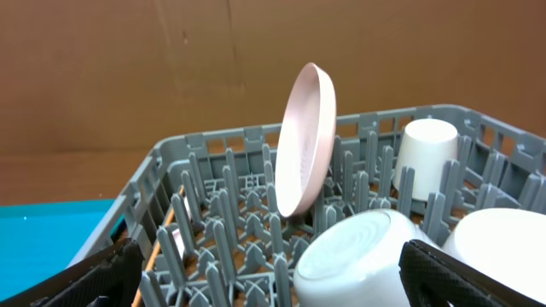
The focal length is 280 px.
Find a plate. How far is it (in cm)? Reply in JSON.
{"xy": [303, 141], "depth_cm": 38.6}
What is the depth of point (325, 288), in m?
0.17
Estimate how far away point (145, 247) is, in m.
0.32
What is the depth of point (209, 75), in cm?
58.9
